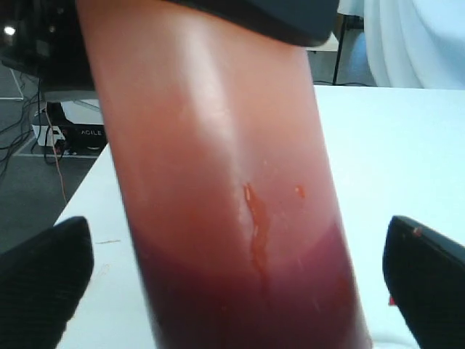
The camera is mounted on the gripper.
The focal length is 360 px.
Which vertical way does the arm shift, in its camera's picture, to aim straight at the bottle at (208, 103)? Tell me briefly.
Should be up.
What's the depth of the bottle at (208, 103) in this frame? Tell me briefly.
Close to 3 inches.
